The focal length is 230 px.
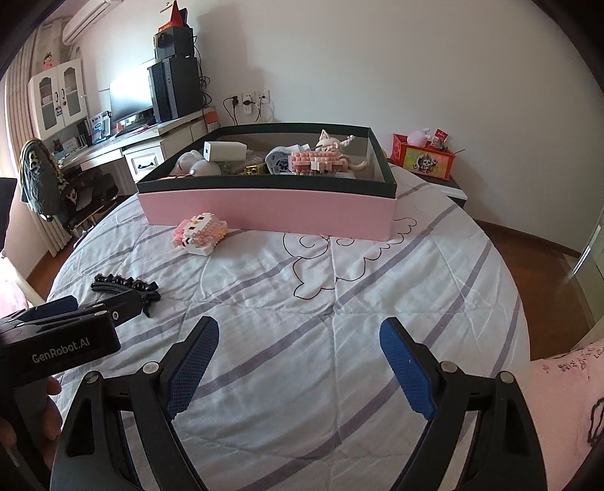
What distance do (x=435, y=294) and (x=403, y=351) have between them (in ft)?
0.32

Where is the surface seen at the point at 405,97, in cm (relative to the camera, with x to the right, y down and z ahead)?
(59.9, -89.7, 96.1)

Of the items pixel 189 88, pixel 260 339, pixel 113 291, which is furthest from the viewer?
pixel 189 88

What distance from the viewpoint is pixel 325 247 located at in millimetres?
204

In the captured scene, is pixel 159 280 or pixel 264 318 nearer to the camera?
pixel 264 318

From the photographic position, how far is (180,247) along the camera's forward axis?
0.696 feet

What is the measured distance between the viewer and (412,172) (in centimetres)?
106.9

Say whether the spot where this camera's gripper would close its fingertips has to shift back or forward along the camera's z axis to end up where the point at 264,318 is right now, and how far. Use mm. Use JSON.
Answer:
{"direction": "forward", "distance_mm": 26}

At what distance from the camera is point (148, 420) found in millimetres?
45

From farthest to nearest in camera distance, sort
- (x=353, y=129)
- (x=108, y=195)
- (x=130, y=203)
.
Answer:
1. (x=108, y=195)
2. (x=353, y=129)
3. (x=130, y=203)

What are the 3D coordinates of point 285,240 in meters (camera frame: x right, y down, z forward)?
(-0.011, -0.017, 0.214)

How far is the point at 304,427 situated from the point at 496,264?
0.23 metres

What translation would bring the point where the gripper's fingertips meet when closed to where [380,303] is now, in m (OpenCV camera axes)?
(0.058, -0.004, 0.029)

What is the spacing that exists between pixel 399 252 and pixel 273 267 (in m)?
0.11

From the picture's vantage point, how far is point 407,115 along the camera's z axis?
103.0cm

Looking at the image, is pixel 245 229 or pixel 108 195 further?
pixel 108 195

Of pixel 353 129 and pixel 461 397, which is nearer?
pixel 461 397

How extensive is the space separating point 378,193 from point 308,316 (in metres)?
0.11

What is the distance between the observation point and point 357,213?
19.5 cm

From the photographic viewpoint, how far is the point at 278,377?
124 millimetres

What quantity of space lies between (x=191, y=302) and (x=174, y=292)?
0.068 ft

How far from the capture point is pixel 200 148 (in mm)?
329

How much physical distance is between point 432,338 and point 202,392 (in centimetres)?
15.2

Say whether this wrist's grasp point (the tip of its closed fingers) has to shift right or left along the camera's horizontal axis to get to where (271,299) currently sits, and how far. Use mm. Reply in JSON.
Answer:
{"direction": "left", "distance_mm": 20}

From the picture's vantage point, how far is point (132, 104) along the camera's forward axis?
101.2 centimetres

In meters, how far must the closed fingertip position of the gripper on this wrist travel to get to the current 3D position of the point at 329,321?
0.03

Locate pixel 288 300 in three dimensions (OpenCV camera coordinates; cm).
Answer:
(-0.6, 3.0, 16.5)
